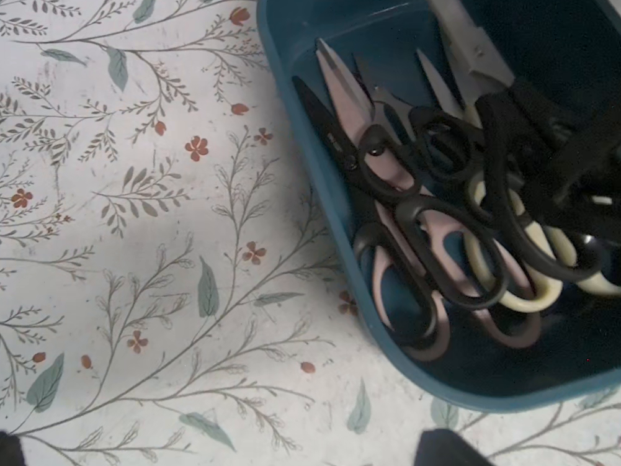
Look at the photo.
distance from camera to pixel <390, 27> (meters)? 0.303 meters
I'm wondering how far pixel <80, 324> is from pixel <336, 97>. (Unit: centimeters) 21.3 centimeters
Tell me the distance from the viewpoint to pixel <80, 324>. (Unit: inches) 9.3 inches
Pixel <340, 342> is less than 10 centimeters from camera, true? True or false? false
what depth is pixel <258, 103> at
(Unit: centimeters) 28.6 centimeters
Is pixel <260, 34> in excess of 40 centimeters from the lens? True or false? false
